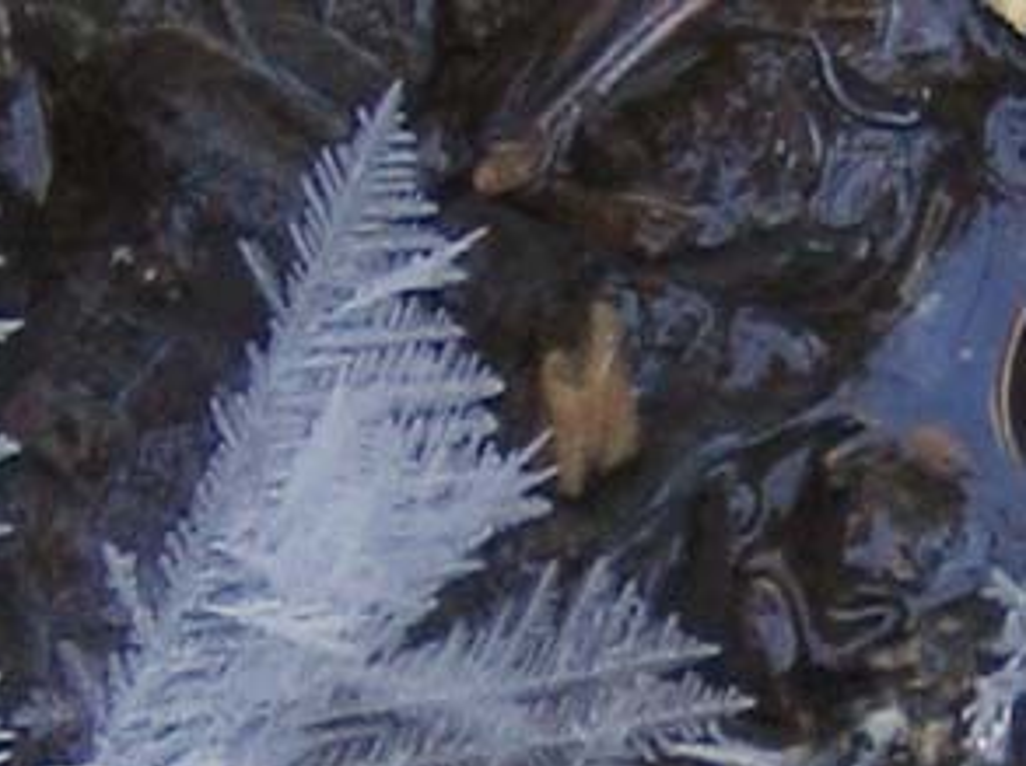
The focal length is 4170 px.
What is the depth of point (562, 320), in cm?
29.6
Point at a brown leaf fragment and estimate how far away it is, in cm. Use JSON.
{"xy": [590, 403], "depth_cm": 29.6}
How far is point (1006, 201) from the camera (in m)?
0.30
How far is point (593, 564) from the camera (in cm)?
29.5
